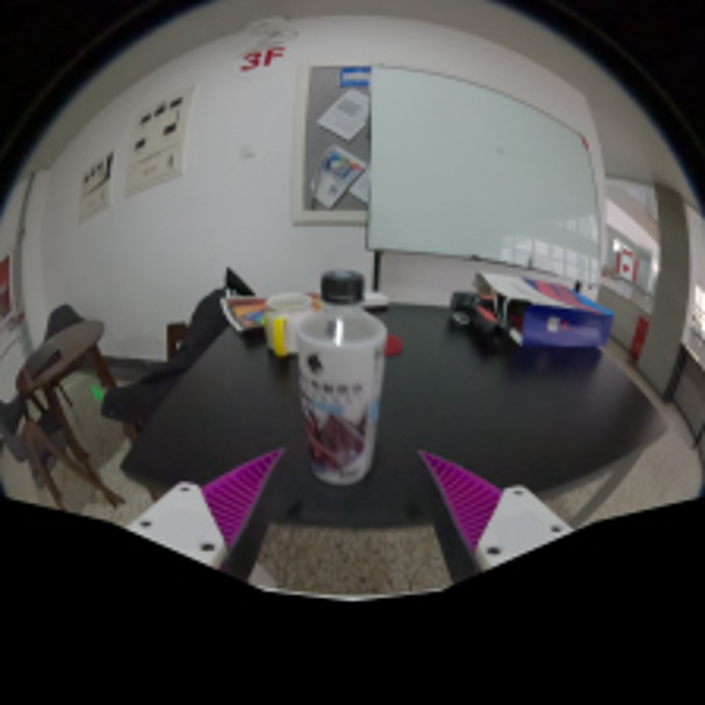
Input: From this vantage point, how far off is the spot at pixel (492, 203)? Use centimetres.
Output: Around 85.8 cm.
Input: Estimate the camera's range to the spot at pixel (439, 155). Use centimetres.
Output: 80.8 cm.
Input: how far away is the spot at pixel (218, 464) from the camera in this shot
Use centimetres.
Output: Estimated at 25.0 cm.
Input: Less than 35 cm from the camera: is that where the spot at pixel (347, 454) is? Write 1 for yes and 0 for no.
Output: 1
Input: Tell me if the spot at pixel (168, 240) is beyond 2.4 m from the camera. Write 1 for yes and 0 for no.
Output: 0
